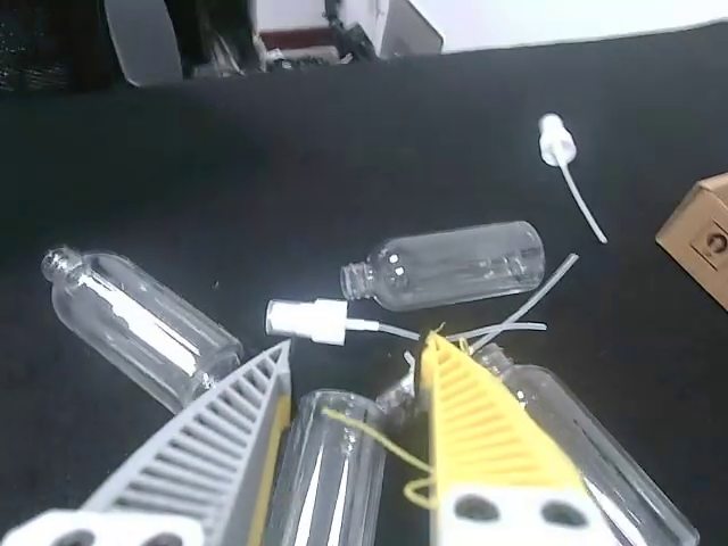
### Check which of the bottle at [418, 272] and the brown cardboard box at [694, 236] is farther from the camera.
The brown cardboard box, by depth.

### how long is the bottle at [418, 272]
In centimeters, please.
It's 12 cm long.

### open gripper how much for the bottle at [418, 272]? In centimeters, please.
4 cm

